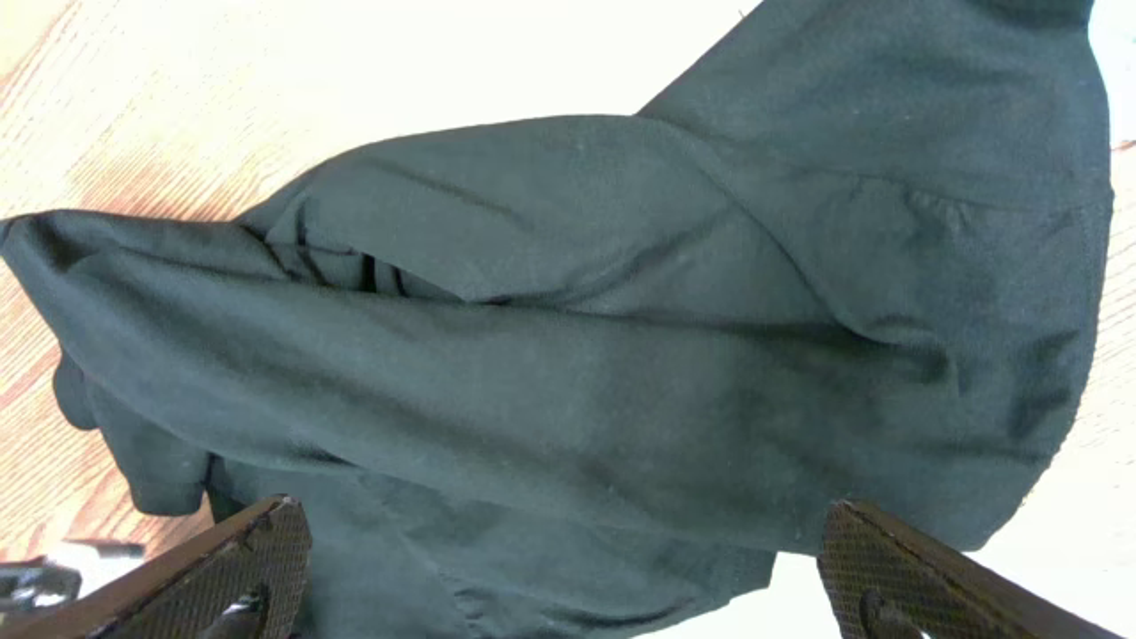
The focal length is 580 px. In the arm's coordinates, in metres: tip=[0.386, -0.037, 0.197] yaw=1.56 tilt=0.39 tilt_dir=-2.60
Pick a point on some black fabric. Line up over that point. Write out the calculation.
Black fabric: pixel (574, 339)
Going straight down, the gripper lands at: (649, 350)
Gap right in the picture: about -0.038 m
Gap up in the picture: about 0.005 m
Picture right, in the arm's axes = (cos(yaw), sin(yaw)) = (cos(1.56), sin(1.56)) = (0.011, 1.000)
Picture up, in the arm's axes = (-sin(yaw), cos(yaw)) = (-1.000, 0.011)
Move = gap right * picture right + gap up * picture up = -0.038 * (0.011, 1.000) + 0.005 * (-1.000, 0.011) = (-0.005, -0.038) m
New position = tip + move = (0.386, -0.037) + (-0.005, -0.038) = (0.381, -0.075) m
Length of the move = sqrt((-0.005)^2 + (-0.038)^2) = 0.038 m
Lined up before the move (within 0.02 m)? 0.038 >= 0.02, so no
